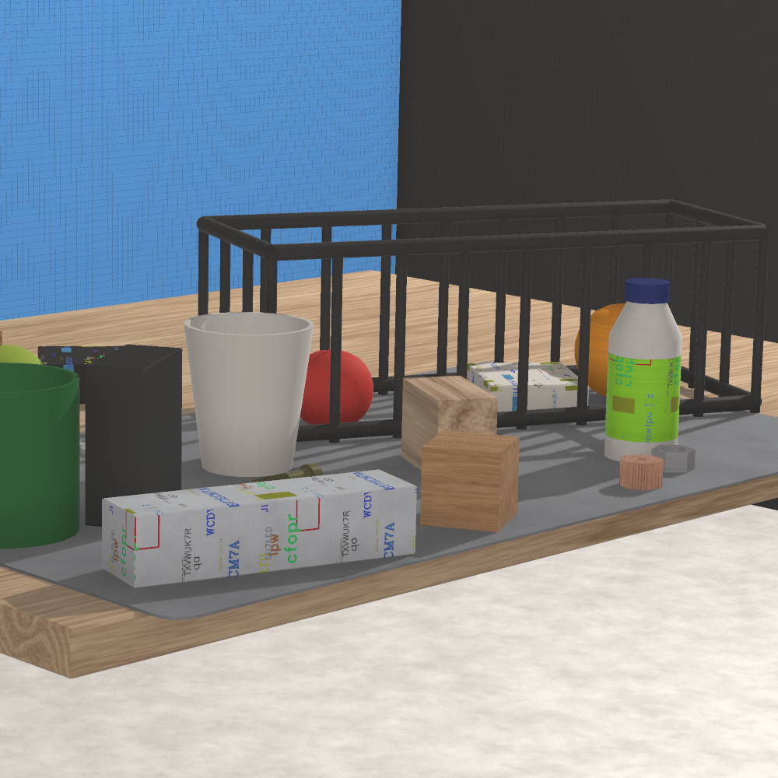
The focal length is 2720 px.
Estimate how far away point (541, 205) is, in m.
2.080
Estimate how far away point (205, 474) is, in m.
1.791
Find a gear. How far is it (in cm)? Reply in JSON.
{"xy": [641, 472], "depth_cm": 177.4}
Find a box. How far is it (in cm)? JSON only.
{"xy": [257, 527], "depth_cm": 155.0}
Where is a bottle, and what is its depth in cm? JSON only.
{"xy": [643, 372], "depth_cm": 183.8}
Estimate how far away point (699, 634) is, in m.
4.108
